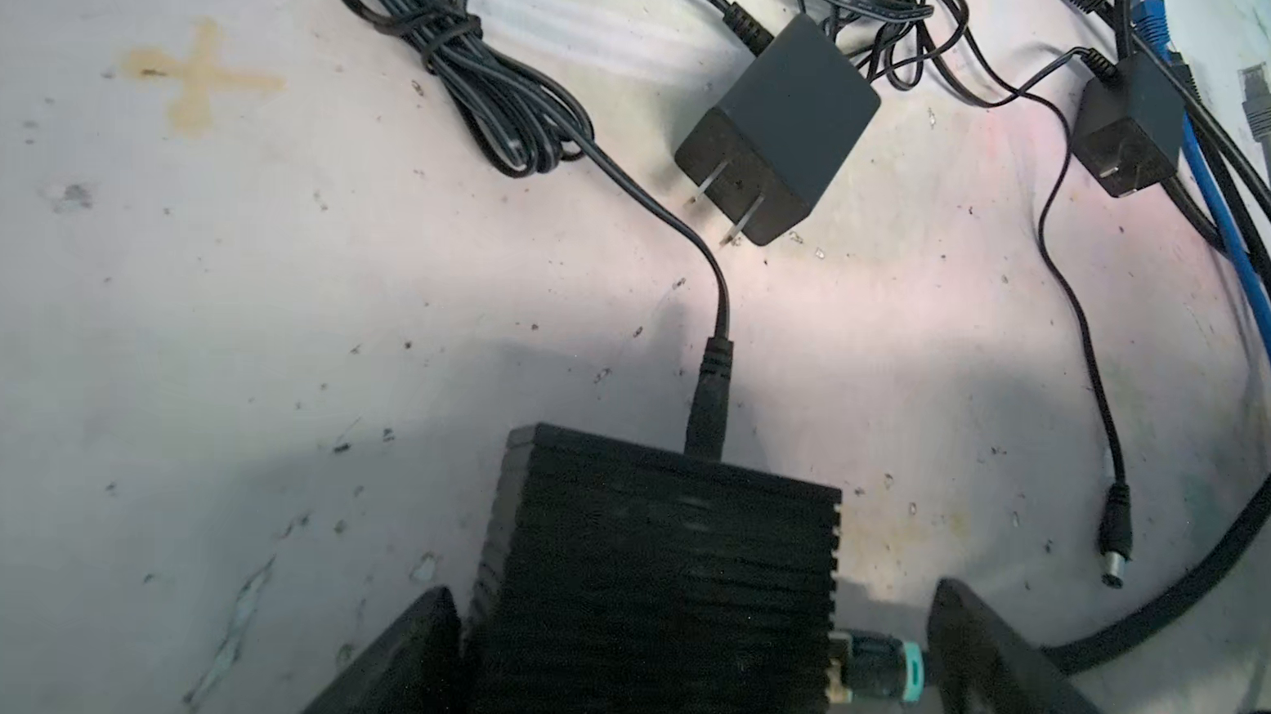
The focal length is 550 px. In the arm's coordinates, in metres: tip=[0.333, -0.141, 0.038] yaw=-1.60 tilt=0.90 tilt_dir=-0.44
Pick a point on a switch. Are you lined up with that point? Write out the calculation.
Switch: pixel (656, 560)
Spot straight below the gripper: (684, 608)
Offset right in the image ~ -0.006 m
Offset up in the image ~ 0.008 m
Image right, in the arm's axes = (cos(yaw), sin(yaw)) = (cos(-1.60), sin(-1.60)) = (-0.029, -1.000)
Image up, in the arm's axes = (-sin(yaw), cos(yaw)) = (1.000, -0.029)
Move = offset right * image right + offset up * image up = -0.006 * (-0.029, -1.000) + 0.008 * (1.000, -0.029) = (0.008, 0.006) m
Target = tip + move = (0.333, -0.141) + (0.008, 0.006) = (0.341, -0.135) m
Distance to move = sqrt(0.008**2 + 0.006**2) = 0.010 m
Lined up (within 0.02 m)? 0.010 < 0.02, so yes
